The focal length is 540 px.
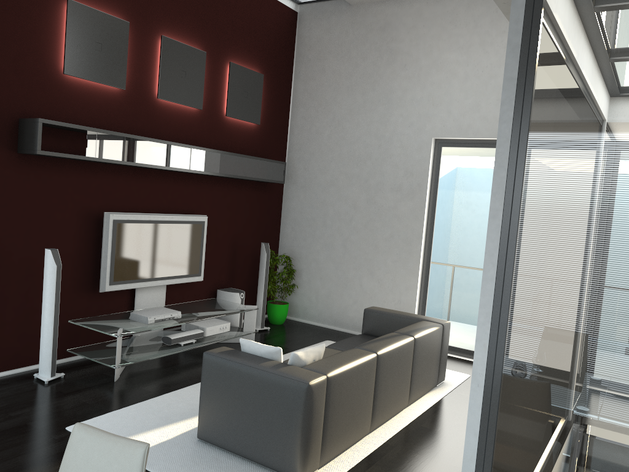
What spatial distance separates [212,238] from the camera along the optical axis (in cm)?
696

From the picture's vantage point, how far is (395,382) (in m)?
4.54

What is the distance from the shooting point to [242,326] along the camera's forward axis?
7.06 meters

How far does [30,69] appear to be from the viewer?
4.78 metres

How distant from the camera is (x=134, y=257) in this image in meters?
5.72

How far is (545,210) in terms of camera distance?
1.95 metres

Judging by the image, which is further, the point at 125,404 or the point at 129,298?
the point at 129,298

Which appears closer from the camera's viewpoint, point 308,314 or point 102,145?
point 102,145

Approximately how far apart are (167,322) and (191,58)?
3.03 metres

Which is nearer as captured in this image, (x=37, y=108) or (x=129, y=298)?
(x=37, y=108)

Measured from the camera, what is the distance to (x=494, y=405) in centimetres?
205

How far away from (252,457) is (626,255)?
270 cm

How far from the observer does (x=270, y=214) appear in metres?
7.94

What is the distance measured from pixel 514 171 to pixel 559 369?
2.38 feet

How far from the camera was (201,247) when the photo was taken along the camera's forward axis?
21.5 feet

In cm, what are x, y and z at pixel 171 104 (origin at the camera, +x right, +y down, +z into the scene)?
(-162, -149, 617)

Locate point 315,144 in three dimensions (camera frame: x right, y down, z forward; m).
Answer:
(0.01, -1.31, 7.84)

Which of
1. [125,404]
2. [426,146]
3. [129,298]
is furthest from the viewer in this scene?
[426,146]

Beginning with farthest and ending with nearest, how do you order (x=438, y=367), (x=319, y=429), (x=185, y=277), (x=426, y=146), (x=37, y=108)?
(x=426, y=146)
(x=185, y=277)
(x=438, y=367)
(x=37, y=108)
(x=319, y=429)

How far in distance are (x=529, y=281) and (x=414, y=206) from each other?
16.8ft

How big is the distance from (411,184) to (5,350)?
16.0ft

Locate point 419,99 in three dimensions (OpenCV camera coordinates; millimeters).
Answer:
(1343, -1753, 6987)

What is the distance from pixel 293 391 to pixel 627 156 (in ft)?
7.71
